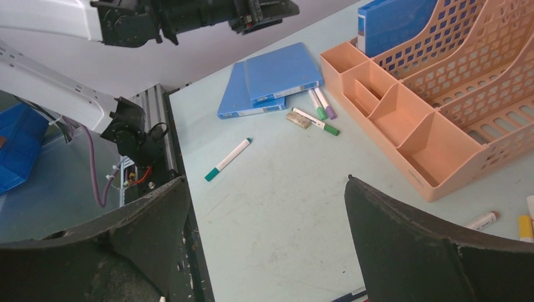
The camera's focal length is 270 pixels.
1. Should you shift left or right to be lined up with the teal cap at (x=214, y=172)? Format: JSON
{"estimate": "left"}
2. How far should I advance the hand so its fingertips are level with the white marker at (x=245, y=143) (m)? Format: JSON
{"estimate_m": 0.288}
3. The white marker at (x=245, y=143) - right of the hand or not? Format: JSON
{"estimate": false}
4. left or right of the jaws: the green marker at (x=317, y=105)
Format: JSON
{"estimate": "right"}
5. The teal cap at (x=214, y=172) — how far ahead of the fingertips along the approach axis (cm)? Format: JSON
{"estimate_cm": 22.7}
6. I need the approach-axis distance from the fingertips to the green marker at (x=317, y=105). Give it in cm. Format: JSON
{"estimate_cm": 35.3}
